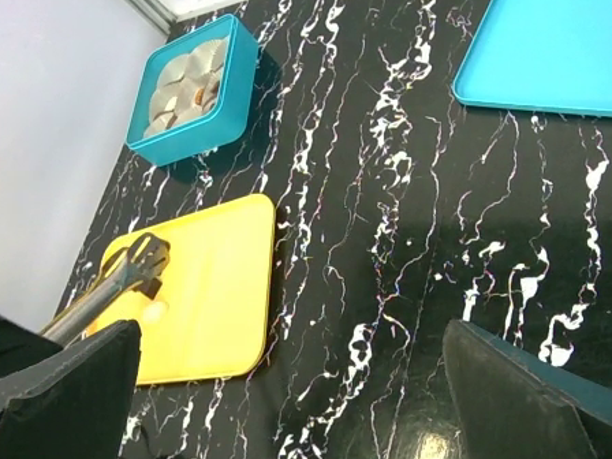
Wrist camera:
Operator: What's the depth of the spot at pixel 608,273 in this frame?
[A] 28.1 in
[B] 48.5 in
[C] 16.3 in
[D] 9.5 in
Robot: [C]
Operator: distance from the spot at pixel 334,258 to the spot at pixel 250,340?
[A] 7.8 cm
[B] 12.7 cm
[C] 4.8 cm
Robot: [B]
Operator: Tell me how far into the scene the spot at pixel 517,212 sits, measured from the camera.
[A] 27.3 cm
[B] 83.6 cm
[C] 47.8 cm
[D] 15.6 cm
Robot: [C]
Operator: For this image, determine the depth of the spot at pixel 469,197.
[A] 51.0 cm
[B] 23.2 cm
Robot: [A]
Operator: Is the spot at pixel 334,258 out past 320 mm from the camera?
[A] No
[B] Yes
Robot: [B]
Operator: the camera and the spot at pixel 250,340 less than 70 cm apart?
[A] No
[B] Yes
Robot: [B]
